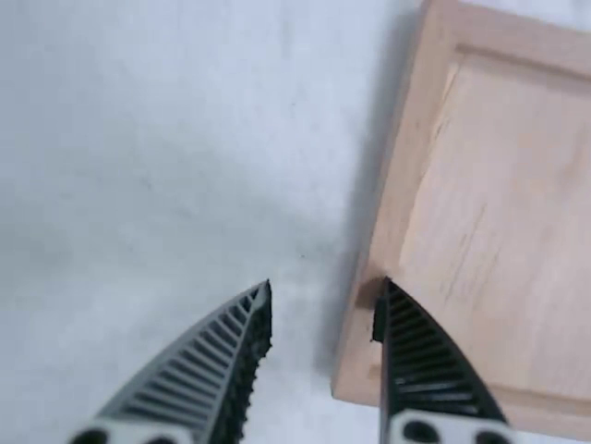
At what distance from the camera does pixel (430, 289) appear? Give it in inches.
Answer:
4.9 inches
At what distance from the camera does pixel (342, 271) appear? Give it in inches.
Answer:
4.8 inches
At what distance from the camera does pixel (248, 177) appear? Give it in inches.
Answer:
4.6 inches
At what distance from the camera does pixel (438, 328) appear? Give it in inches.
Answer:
4.1 inches
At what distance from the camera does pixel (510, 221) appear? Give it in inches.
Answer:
4.6 inches
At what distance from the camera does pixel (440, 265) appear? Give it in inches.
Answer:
4.8 inches
